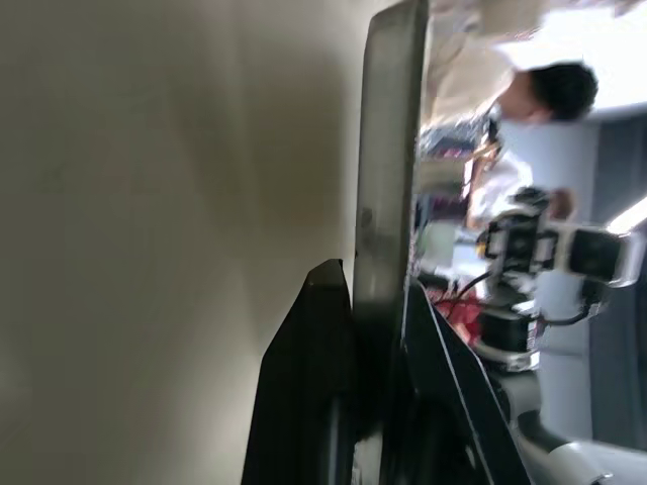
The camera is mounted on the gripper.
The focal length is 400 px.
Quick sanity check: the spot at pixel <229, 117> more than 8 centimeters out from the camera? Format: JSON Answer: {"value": true}
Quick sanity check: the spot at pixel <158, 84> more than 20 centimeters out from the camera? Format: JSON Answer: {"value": false}
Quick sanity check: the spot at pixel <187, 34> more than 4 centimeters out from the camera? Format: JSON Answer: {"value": true}
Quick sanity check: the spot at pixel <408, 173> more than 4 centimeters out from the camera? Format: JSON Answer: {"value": true}
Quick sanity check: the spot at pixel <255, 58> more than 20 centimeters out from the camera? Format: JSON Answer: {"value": false}
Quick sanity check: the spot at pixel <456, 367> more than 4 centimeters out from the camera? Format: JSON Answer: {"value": true}
